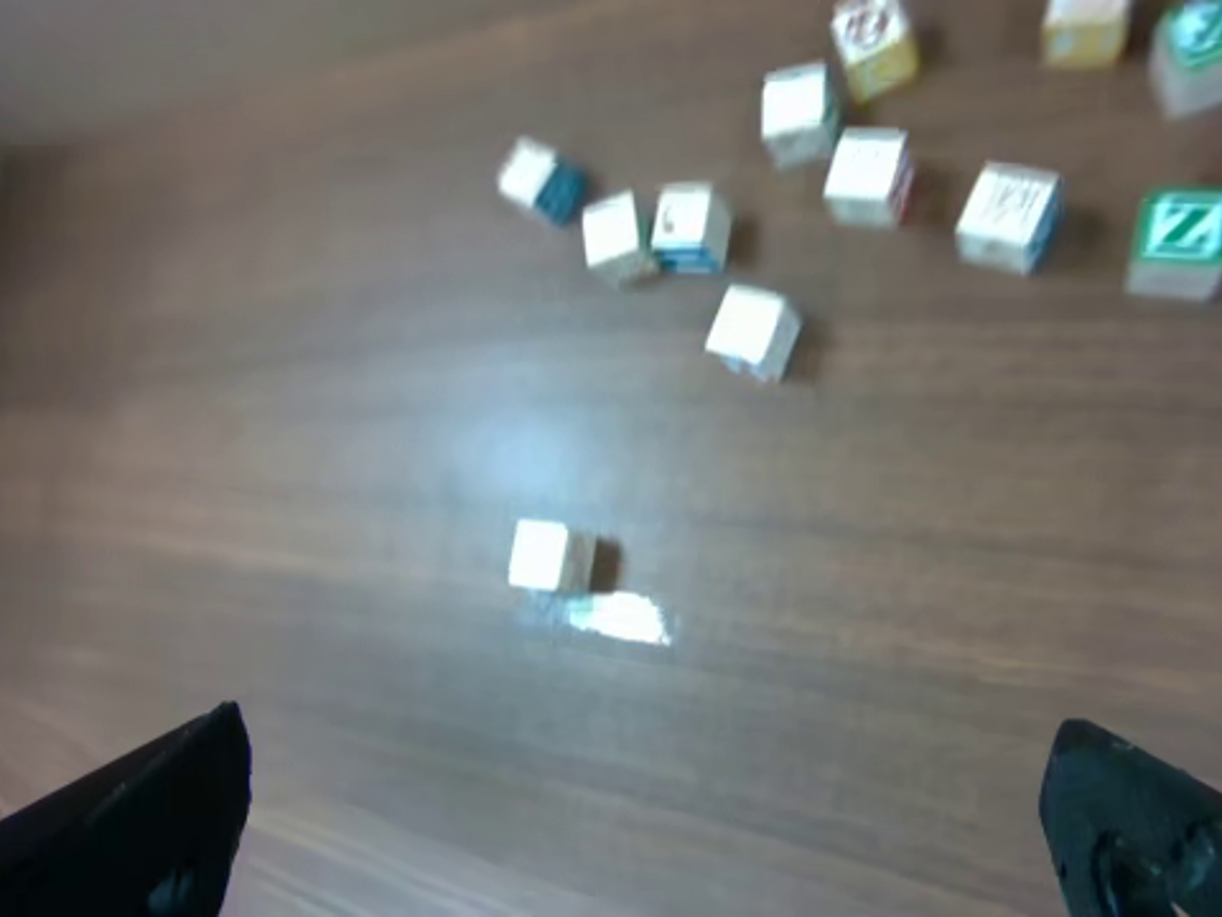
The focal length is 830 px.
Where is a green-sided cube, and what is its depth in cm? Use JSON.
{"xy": [1182, 253], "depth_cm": 30.7}
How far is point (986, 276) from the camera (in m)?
0.367
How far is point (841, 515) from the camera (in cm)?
37.2
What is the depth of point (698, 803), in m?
0.370
